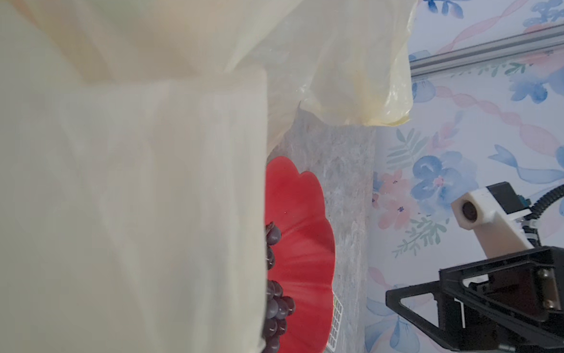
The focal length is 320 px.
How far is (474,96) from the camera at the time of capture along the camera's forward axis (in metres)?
0.84

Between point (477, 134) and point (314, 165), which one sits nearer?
point (314, 165)

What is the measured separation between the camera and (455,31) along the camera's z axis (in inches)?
31.85

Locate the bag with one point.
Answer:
(58, 209)

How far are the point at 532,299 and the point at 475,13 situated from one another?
0.67m

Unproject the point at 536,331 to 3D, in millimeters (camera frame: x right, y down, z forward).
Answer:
(178, 104, 248)

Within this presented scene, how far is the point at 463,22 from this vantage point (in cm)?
78.0

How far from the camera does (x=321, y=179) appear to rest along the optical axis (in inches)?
21.75

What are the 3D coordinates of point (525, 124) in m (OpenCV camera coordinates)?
(0.512, -0.100, 0.782)

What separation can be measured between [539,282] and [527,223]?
0.09 meters

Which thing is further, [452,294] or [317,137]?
[317,137]

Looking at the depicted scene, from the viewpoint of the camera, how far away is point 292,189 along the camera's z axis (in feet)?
1.24

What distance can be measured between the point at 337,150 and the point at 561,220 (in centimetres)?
46.4

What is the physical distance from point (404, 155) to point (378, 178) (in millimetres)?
83

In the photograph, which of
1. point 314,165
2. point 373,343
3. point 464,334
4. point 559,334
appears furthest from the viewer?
point 373,343

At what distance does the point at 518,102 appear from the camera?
2.623ft

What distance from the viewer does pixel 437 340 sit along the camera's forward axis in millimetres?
340

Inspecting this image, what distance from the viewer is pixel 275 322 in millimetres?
301
